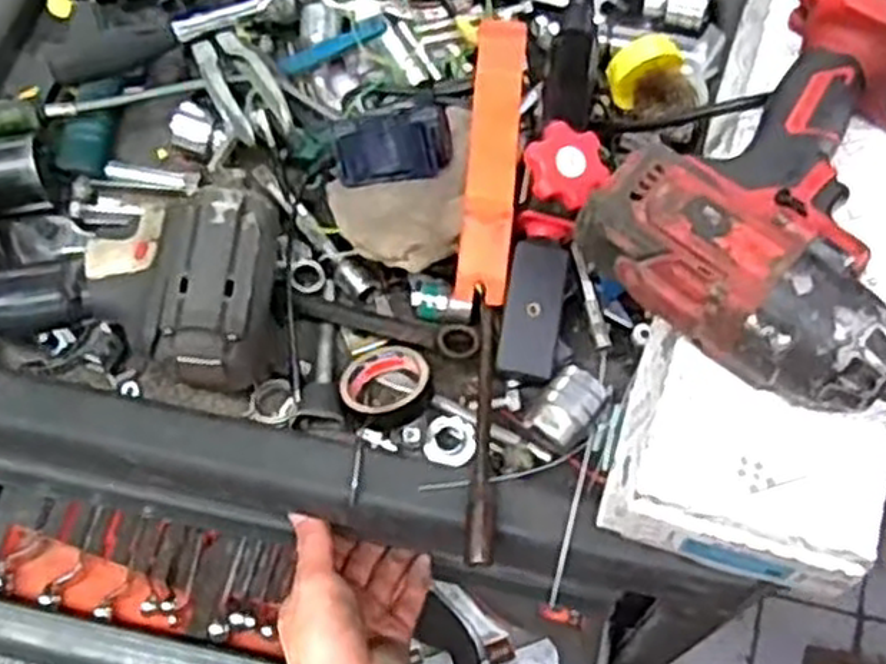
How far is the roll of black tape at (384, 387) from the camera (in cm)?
59.3
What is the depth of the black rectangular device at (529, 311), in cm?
59.6
